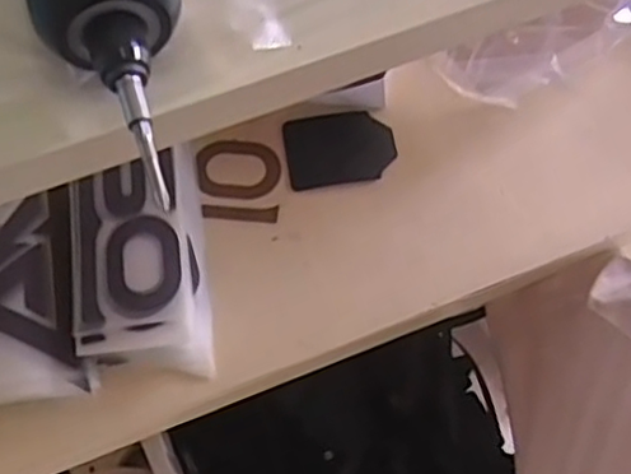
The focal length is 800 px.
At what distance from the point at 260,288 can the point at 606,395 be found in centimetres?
24.4

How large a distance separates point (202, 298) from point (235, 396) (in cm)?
7.2

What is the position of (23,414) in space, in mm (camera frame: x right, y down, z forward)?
(-194, 118, 531)

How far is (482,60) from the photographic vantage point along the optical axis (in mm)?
593

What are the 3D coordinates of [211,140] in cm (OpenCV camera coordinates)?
(-8.0, -7.5, 62.0)

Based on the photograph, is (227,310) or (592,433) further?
(227,310)

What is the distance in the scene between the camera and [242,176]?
613mm

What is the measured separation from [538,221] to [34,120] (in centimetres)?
46.0

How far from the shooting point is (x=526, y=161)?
618mm

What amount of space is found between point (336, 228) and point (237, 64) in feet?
1.25

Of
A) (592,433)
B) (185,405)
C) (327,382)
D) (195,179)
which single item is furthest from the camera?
(327,382)

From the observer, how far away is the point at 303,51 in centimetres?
21.9

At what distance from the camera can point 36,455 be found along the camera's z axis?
53.1 cm

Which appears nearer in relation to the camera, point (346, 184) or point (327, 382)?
point (346, 184)

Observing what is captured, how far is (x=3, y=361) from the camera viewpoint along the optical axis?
53.3 centimetres

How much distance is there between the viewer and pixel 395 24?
22.2 centimetres

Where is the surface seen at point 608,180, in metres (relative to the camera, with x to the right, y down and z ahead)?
(0.226, -0.044, 0.615)

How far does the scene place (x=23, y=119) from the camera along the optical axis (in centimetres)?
20.9

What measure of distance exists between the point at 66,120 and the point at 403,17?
0.10 meters

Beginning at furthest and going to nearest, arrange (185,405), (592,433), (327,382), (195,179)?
(327,382) → (195,179) → (185,405) → (592,433)

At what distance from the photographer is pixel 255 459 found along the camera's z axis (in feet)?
2.34

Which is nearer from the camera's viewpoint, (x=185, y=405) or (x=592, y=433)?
(x=592, y=433)

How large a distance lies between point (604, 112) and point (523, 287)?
162 mm
